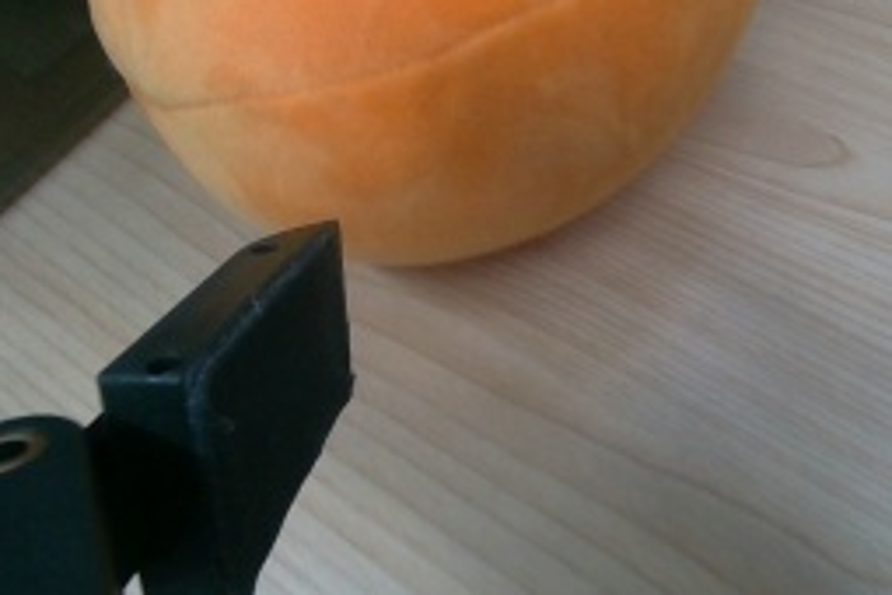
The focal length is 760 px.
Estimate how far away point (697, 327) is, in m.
0.182
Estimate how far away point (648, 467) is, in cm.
16.7
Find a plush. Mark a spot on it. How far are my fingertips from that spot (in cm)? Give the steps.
Where the fingertips would meet: at (615, 277), depth ~ 11.2 cm
Plush: at (425, 1), depth ~ 11.7 cm
Forward = object depth - fingertip depth = 11.7 - 11.2 = 0.5 cm
Right of the fingertips ~ -2.9 cm
Down from the fingertips ~ -4.2 cm
Straight-line distance = sqrt(forward**2 + right**2 + down**2) = sqrt(0.5**2 + (-2.9)**2 + (-4.2)**2) = 5.1 cm
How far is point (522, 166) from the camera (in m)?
0.140
